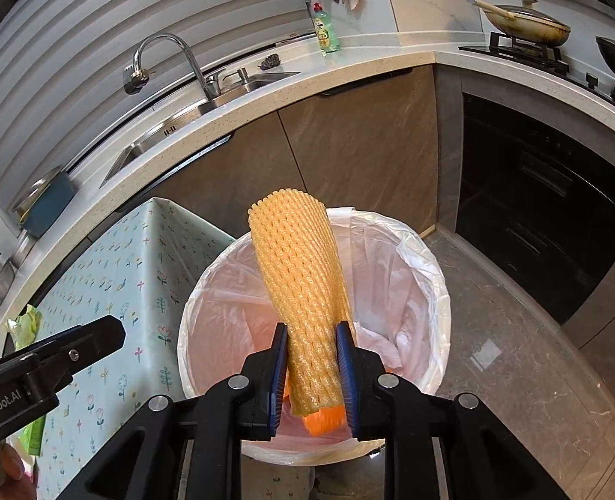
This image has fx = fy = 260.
Q: Camera-to-white bin near (432, 278) range?
A) 31.9 cm
B) 19.3 cm
A: B) 19.3 cm
Q: Checking: how far is point (433, 364) from my camera right now?
A) 15.3 cm
B) 25.6 cm
A: A) 15.3 cm
Q: Would you say point (474, 388) is behind point (297, 101), depth-wise, from the camera's view?
A) Yes
B) No
A: A) Yes
Q: Tell me the distance from the camera to point (136, 270).
A) 4.7 cm
B) 16.0 cm
C) 8.7 cm
D) 29.5 cm
A: D) 29.5 cm
Q: Depth reading at point (312, 391)?
A) 22.1 cm
B) 10.3 cm
A: B) 10.3 cm
Q: Can you tell me which is farther away, point (350, 124) or point (374, 226)?
A) point (350, 124)
B) point (374, 226)
A: A) point (350, 124)
